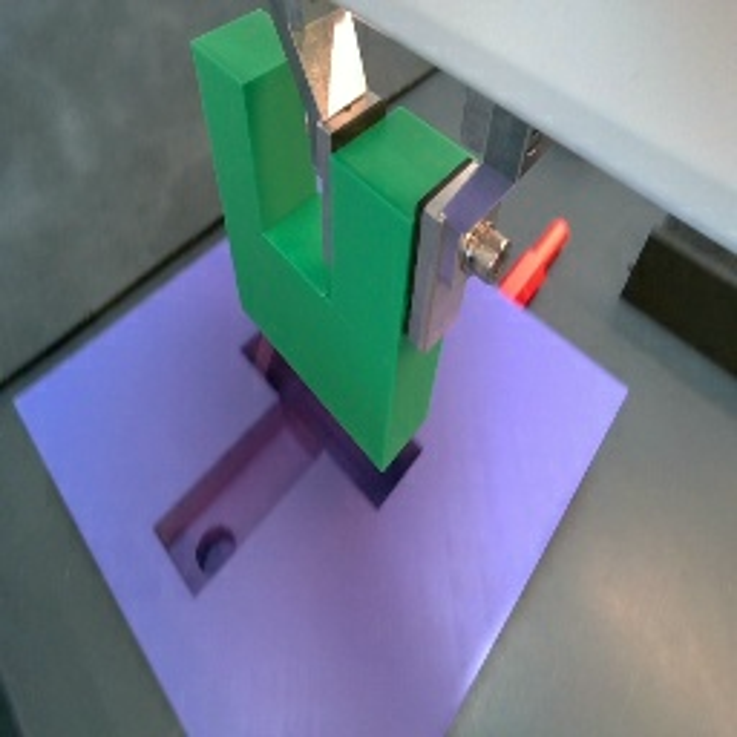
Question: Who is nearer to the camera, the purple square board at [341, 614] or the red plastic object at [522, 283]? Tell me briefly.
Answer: Should be the purple square board.

